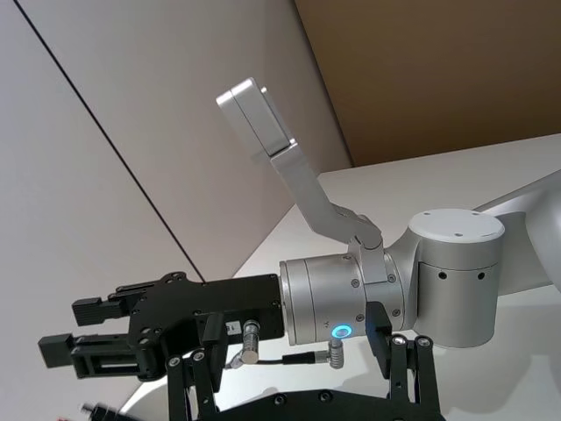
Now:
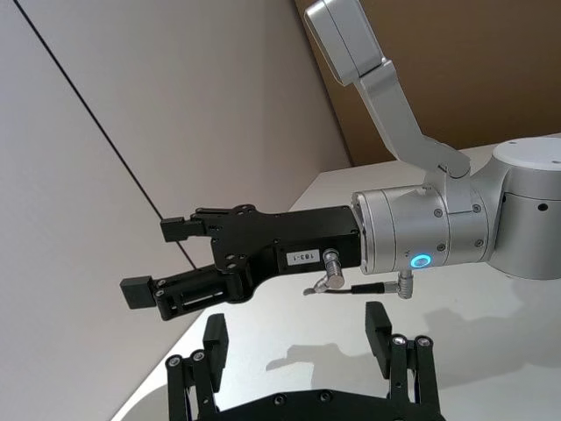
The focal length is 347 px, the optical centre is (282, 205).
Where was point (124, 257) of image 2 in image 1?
[124, 257]
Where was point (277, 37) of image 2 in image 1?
[277, 36]
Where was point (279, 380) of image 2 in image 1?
[280, 380]
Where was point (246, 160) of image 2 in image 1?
[246, 160]
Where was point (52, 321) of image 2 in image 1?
[52, 322]
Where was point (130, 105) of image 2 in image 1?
[129, 105]
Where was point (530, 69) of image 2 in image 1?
[530, 69]
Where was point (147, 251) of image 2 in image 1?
[147, 251]
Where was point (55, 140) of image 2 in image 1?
[55, 140]
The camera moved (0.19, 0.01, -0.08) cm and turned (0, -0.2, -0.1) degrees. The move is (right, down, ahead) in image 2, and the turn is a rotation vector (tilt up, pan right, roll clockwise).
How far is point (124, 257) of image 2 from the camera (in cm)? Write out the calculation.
Match in image 1: (124, 257)
Lens distortion: small
With the camera's turn undone = (124, 257) rotated by (0, 0.2, 0.1) degrees = (125, 257)
Shift in x = 125 - 124 = 1 px, too small to triangulate
Depth by eye: about 47.9 cm
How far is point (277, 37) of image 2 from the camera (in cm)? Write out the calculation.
Match in image 1: (277, 36)
Lens distortion: small
With the camera's turn undone = (277, 36) rotated by (0, 0.2, 0.1) degrees = (279, 36)
Shift in x = 279 - 277 = 2 px, too small to triangulate
Depth by eye: about 72.3 cm
